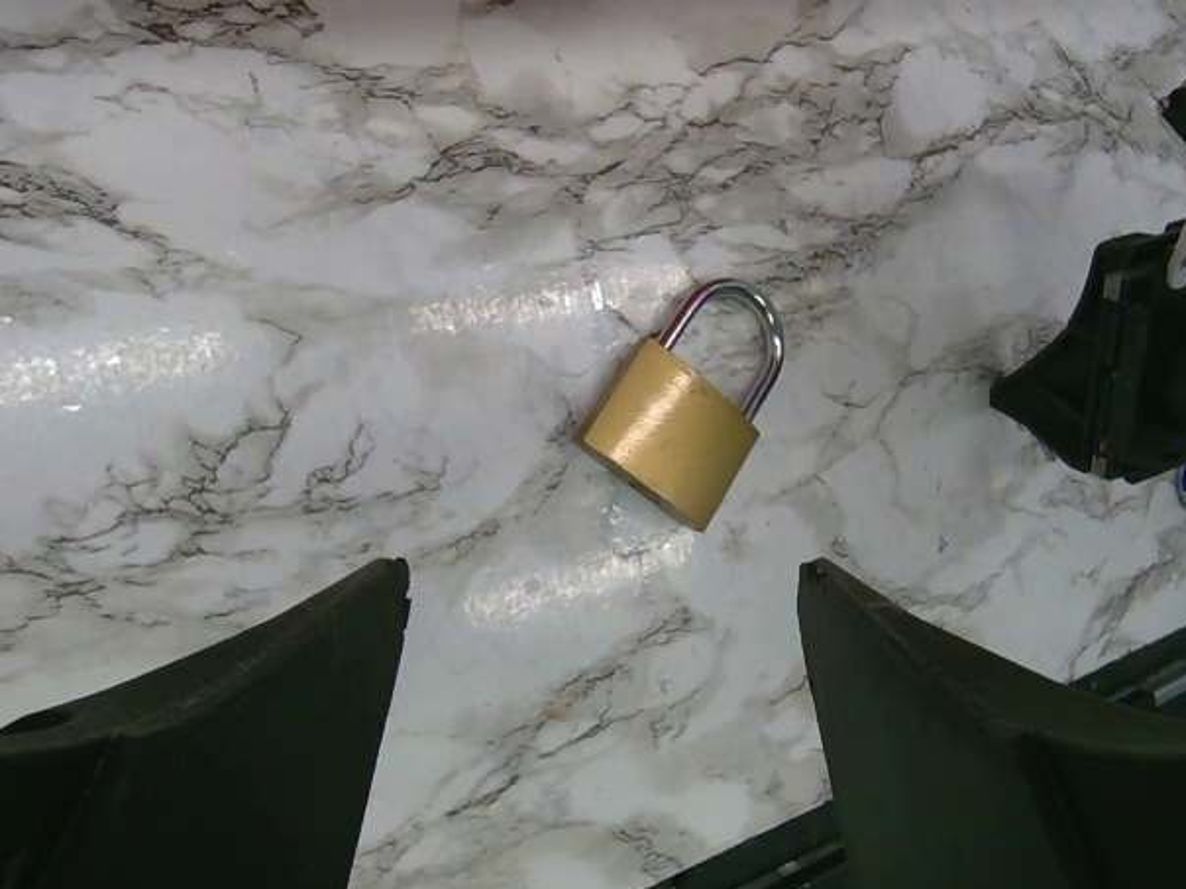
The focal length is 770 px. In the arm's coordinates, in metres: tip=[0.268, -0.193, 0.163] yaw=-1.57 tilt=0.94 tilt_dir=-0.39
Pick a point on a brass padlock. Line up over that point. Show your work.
Brass padlock: at (664, 430)
Going straight down, the gripper lands at: (431, 519)
Offset right in the image ≈ 0.086 m
Offset up in the image ≈ 0.033 m
Image right, in the arm's axes = (cos(yaw), sin(yaw)) = (cos(-1.57), sin(-1.57)) = (0.001, -1.000)
Image up, in the arm's axes = (-sin(yaw), cos(yaw)) = (1.000, 0.001)
Move = offset right × image right + offset up × image up = 0.086 × (0.001, -1.000) + 0.033 × (1.000, 0.001) = (0.033, -0.086) m
New position = tip + move = (0.268, -0.193) + (0.033, -0.086) = (0.301, -0.279) m
Length of the move = √(0.033² + (-0.086)²) = 0.092 m
Lined up to begin with (within 0.02 m)? 0.092 ≥ 0.02, so no
